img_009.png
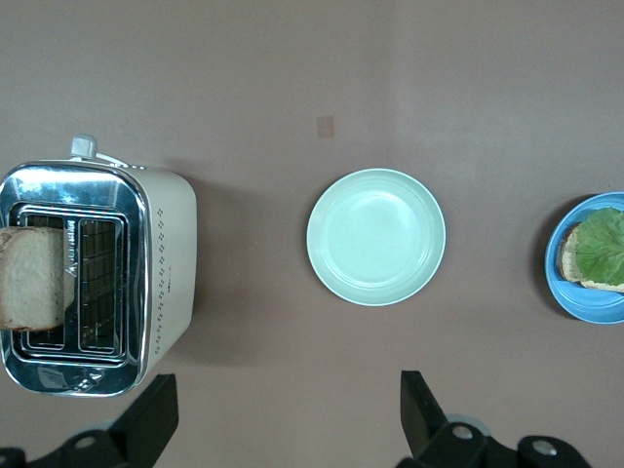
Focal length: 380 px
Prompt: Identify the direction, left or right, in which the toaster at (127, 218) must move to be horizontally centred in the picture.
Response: Right.

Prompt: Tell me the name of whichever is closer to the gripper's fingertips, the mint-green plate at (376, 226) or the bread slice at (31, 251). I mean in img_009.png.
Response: The bread slice.

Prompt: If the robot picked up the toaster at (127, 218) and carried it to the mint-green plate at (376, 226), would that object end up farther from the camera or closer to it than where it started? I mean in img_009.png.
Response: Farther.

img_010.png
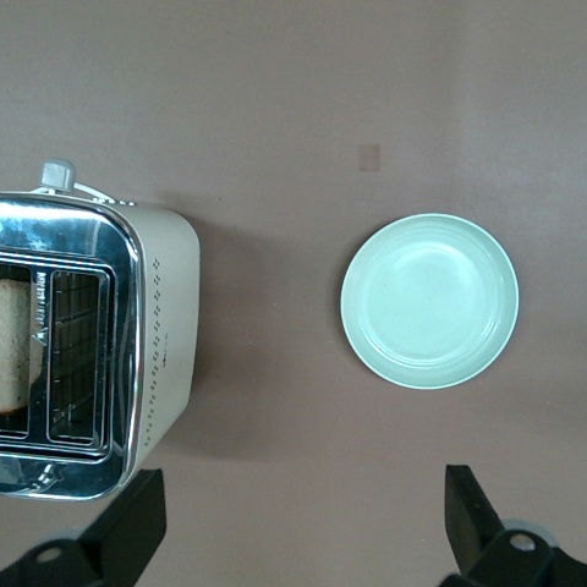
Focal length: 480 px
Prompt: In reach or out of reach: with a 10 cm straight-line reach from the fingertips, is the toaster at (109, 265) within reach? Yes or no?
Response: No.

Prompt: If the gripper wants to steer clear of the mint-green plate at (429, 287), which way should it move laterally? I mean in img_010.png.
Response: Left.

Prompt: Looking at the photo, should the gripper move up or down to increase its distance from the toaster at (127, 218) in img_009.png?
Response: Down.

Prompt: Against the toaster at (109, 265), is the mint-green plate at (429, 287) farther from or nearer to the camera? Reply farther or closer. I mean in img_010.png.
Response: Farther.

